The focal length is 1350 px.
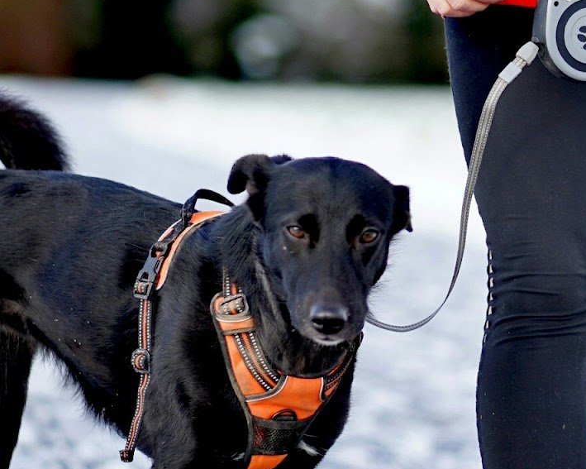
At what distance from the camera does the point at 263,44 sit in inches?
1776

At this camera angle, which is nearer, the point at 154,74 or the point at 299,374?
the point at 299,374

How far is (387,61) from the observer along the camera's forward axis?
4215cm

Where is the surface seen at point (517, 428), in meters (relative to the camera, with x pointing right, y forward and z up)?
(0.39, 2.32, -0.34)

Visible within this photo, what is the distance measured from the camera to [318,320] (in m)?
2.46

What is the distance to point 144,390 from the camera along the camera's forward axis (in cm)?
267

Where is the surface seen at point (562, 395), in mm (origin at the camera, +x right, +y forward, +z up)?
(466, 2321, -279)

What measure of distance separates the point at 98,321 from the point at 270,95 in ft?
101

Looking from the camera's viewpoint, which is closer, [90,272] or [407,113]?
[90,272]

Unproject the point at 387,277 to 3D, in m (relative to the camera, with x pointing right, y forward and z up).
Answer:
(0.22, 3.12, -0.10)

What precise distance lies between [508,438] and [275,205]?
670mm

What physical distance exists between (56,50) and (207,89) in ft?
32.5

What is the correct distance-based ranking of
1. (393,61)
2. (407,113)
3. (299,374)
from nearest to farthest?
(299,374), (407,113), (393,61)

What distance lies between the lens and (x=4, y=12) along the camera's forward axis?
139ft

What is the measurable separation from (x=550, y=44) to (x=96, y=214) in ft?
3.66

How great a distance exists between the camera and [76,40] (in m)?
44.6

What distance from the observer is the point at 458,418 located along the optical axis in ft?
17.7

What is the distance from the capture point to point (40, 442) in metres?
4.75

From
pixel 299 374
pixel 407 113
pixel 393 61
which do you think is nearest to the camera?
pixel 299 374

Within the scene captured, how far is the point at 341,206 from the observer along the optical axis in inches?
104

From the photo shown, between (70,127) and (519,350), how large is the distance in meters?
17.2

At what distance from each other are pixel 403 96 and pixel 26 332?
98.4ft
